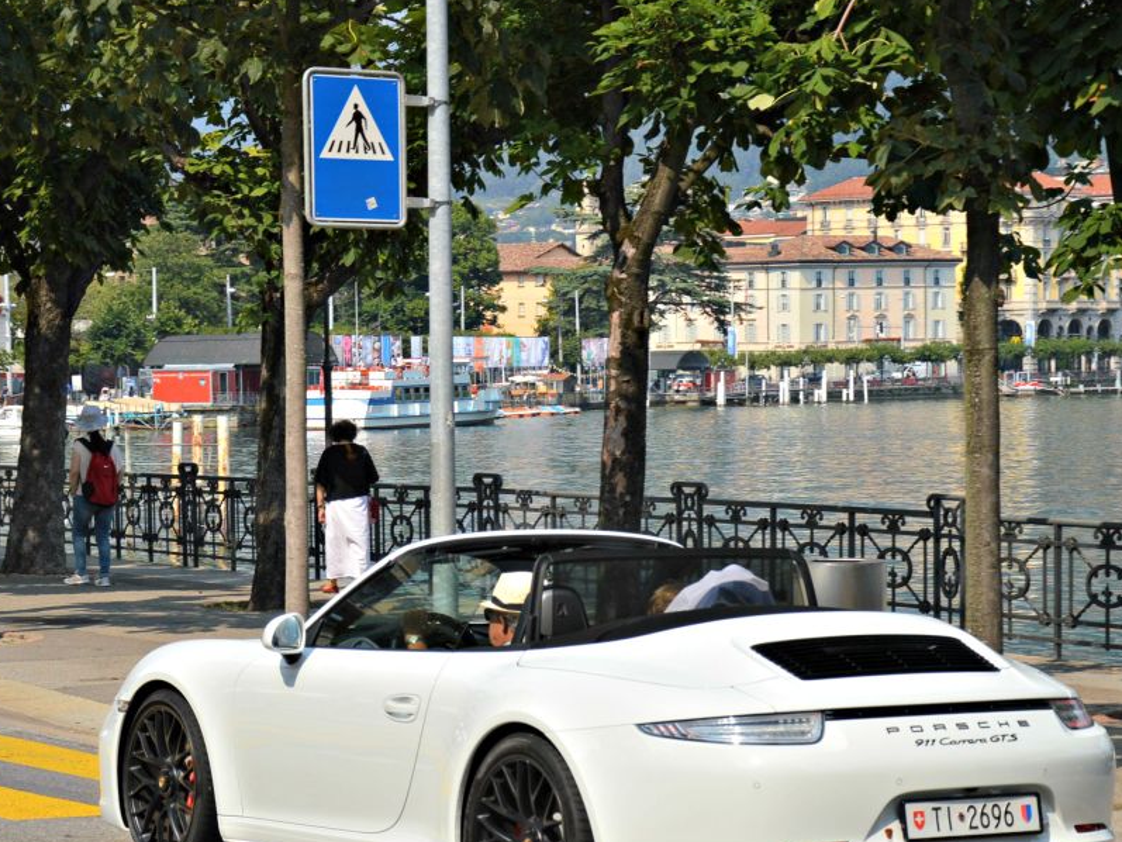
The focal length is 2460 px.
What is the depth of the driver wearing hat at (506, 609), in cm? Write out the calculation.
Edges: (520, 571), (493, 647)
Actual size ≈ 28.9 cm
Size in the image = √((520 − 493)² + (647 − 571)²) = 81 px
Distance from the camera = focal length × actual size ÷ size in the image = 2460 × 28.9 ÷ 81 = 877.7 cm
